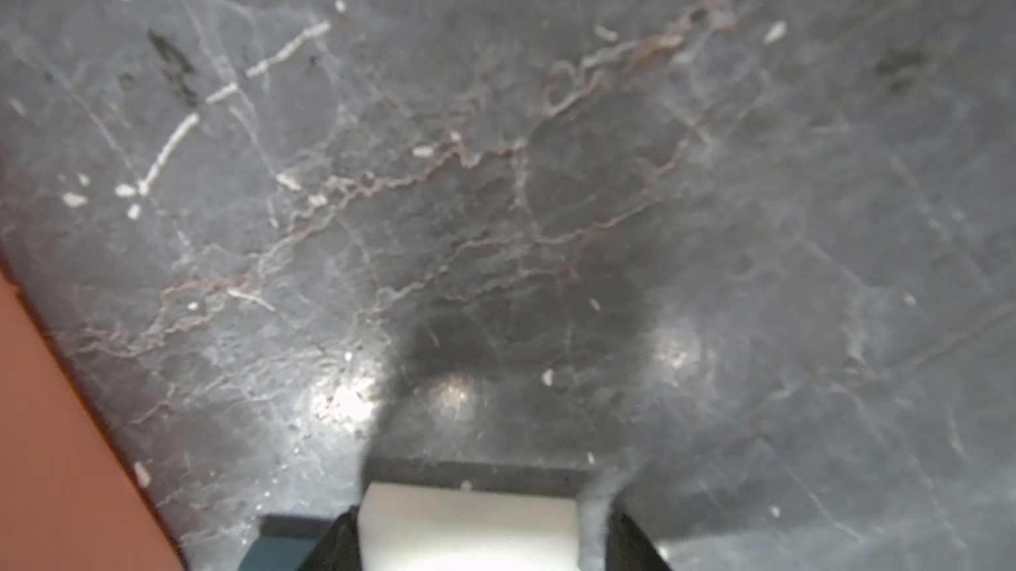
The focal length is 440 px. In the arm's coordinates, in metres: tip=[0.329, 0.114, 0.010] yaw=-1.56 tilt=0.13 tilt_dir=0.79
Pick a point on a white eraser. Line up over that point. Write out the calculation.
White eraser: pixel (470, 554)
Where the gripper would land: (494, 535)
Offset right in the picture ~ -0.004 m
Offset up in the picture ~ -0.001 m
Picture right, in the arm's axes = (cos(yaw), sin(yaw)) = (cos(-1.56), sin(-1.56)) = (0.011, -1.000)
Picture up, in the arm's axes = (-sin(yaw), cos(yaw)) = (1.000, 0.011)
Move = offset right * picture right + offset up * picture up = -0.004 * (0.011, -1.000) + (-0.001) * (1.000, 0.011) = (-0.001, 0.004) m
New position = tip + move = (0.329, 0.114) + (-0.001, 0.004) = (0.328, 0.118) m
Length of the move = sqrt((-0.001)**2 + 0.004**2) = 0.004 m
Lined up to begin with (within 0.02 m)? 0.004 < 0.02, so yes
